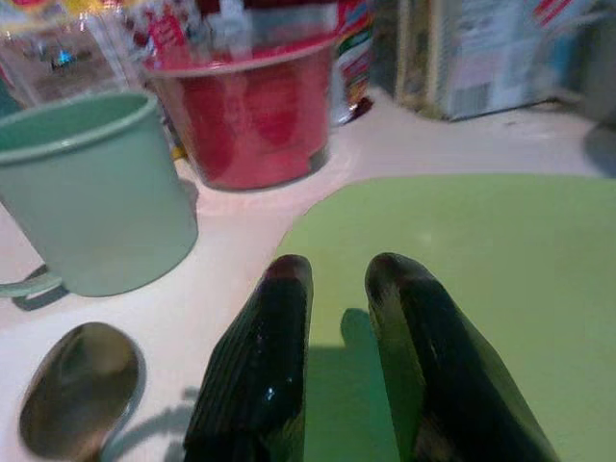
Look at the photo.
**Taking 400 mm as the threshold, is the surface at 518,61 beyond it from the camera? Yes or no?**
No

**Could you check which is nearer to the camera, the surface at 243,79 or the surface at 593,117? Use a full sentence.**
Of the surface at 243,79 and the surface at 593,117, nearest the camera position is the surface at 243,79.

**Which object, the surface at 12,173 or the surface at 286,163, has more distance to the camera? Use a full sentence.**
When the surface at 12,173 and the surface at 286,163 are compared by camera distance, the farther is the surface at 286,163.

**dist the surface at 243,79 to the surface at 12,173? Use a full sentence.**
Measured in 3D, the distance from the surface at 243,79 to the surface at 12,173 is 126 mm.

**distance camera the surface at 79,44
Use a full sentence.**
The estimated depth of the surface at 79,44 from the camera is 268 mm.

**Quick one: depth of the surface at 305,133? Use a full sentence.**
The z-distance from the camera to the surface at 305,133 is 265 mm.

